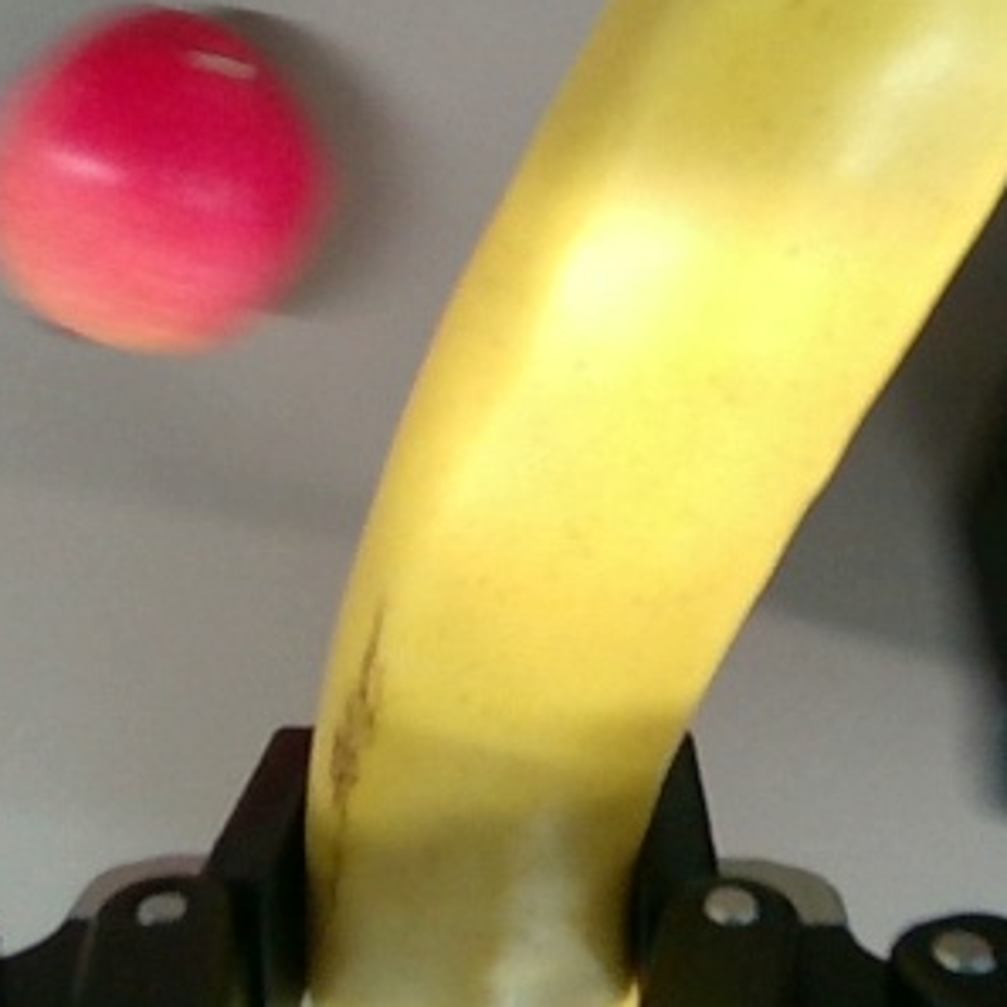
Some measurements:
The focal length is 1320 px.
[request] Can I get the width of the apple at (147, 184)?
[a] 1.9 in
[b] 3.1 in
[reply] b
